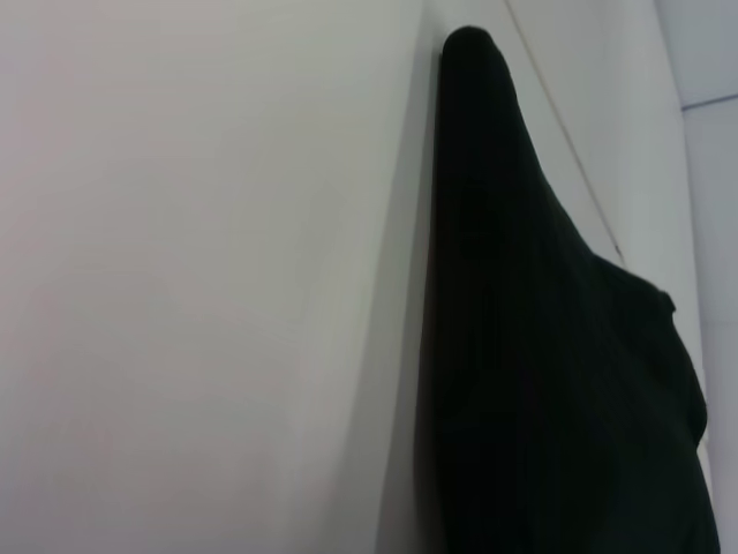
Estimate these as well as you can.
Measured in 3D, the distance from the surface at (247, 513) to the surface at (701, 170) is 109.5 cm.
The actual distance between the surface at (249, 120) and the surface at (416, 253) is close to 8.8 cm.
As the crow flies, the surface at (487, 103) to the surface at (668, 77) is 88.9 cm.
